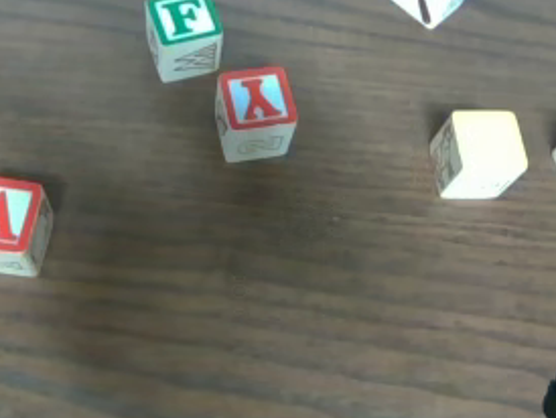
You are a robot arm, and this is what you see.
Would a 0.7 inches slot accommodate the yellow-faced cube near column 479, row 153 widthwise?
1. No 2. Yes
1.
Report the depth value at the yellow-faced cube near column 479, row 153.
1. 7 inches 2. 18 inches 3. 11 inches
3.
